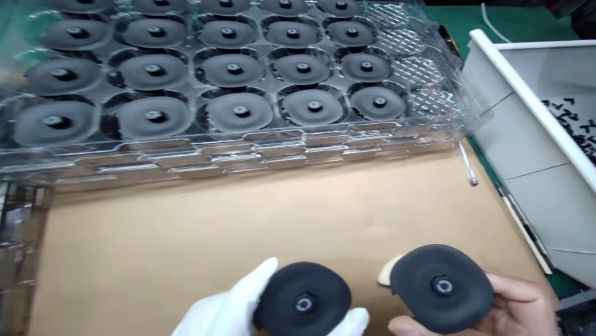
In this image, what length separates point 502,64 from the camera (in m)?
0.208

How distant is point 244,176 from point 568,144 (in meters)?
0.349

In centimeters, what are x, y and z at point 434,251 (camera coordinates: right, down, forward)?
(9.2, 7.5, 13.2)

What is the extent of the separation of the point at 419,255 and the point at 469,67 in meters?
0.325

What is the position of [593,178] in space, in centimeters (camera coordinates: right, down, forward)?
(26.5, 1.2, 14.3)

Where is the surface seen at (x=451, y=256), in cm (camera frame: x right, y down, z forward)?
(10.2, 8.0, 12.8)

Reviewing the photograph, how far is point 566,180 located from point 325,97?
278mm

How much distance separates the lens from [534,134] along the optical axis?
0.626ft

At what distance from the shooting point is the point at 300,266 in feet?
0.507

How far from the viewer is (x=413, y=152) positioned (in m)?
0.288

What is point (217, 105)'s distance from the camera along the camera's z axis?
0.815ft

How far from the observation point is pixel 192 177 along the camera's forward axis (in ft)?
0.978

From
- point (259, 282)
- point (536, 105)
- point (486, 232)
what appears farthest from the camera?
point (486, 232)

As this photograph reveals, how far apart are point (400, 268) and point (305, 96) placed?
0.748 feet

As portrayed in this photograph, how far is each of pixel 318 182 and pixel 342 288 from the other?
0.528 ft

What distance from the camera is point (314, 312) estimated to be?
5.70 inches

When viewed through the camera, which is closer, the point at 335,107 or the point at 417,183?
the point at 335,107

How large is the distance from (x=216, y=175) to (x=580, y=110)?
23.42 inches

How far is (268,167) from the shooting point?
0.293 metres

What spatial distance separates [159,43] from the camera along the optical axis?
286 mm

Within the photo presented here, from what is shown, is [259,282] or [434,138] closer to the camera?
[259,282]

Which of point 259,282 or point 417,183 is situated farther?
point 417,183

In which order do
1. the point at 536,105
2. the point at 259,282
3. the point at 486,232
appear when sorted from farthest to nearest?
the point at 486,232
the point at 536,105
the point at 259,282
